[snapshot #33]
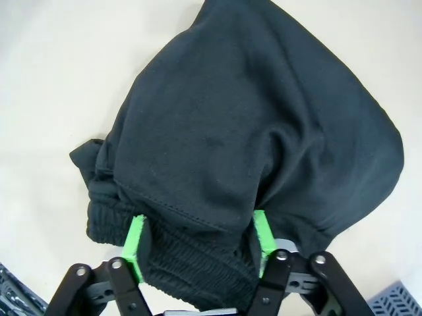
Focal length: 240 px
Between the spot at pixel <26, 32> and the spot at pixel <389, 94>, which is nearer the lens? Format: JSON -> {"result": "spot at pixel <26, 32>"}
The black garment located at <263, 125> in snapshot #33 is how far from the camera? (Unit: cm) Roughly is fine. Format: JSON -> {"result_cm": 12}
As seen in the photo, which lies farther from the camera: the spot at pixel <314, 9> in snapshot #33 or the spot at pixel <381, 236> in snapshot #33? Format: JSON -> {"result": "spot at pixel <381, 236> in snapshot #33"}
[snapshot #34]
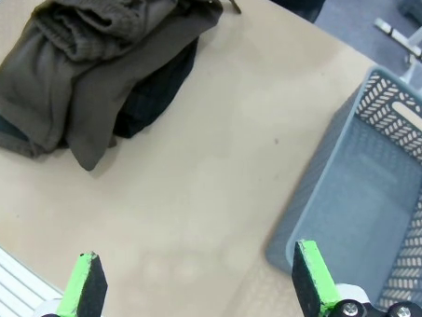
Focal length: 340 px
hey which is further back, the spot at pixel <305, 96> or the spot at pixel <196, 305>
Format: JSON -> {"result": "spot at pixel <305, 96>"}
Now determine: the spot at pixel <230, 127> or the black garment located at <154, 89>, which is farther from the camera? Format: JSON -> {"result": "spot at pixel <230, 127>"}
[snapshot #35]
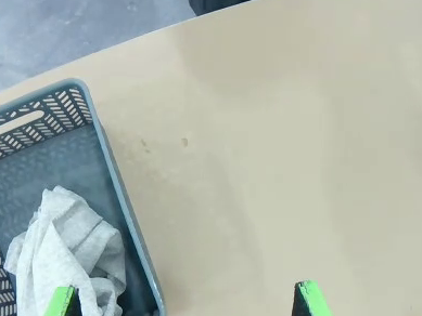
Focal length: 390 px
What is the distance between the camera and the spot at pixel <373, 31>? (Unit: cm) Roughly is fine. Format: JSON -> {"result_cm": 61}
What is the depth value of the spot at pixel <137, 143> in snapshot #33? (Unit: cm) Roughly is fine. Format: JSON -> {"result_cm": 12}
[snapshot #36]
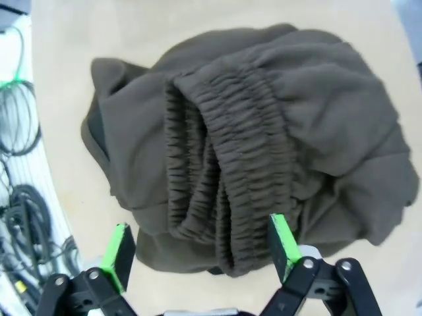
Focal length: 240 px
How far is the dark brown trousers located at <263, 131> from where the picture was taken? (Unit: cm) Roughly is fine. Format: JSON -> {"result_cm": 13}
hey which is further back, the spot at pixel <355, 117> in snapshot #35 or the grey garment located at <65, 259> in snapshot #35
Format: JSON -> {"result": "spot at pixel <355, 117> in snapshot #35"}
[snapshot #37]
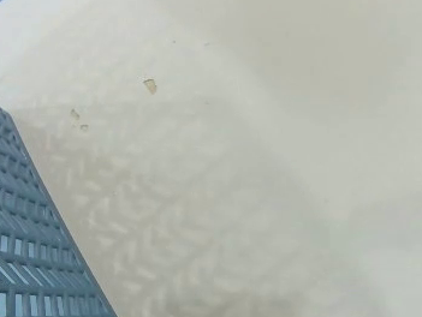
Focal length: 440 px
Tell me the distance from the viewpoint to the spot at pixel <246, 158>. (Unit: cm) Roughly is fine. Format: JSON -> {"result_cm": 26}
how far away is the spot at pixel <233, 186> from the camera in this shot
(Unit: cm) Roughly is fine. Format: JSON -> {"result_cm": 26}
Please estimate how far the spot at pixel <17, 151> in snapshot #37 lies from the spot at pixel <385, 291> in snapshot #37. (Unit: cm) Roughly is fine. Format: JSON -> {"result_cm": 25}
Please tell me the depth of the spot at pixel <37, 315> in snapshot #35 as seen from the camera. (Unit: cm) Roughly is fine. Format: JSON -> {"result_cm": 37}
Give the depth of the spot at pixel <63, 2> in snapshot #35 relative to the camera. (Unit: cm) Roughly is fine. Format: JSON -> {"result_cm": 160}
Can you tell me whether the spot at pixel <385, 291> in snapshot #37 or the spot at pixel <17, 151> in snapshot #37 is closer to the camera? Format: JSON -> {"result": "spot at pixel <385, 291> in snapshot #37"}
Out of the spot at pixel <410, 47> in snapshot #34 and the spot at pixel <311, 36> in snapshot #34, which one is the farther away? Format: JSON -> {"result": "spot at pixel <410, 47> in snapshot #34"}
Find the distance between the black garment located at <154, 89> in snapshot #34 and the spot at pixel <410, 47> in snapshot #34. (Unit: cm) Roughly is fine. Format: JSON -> {"result_cm": 189}
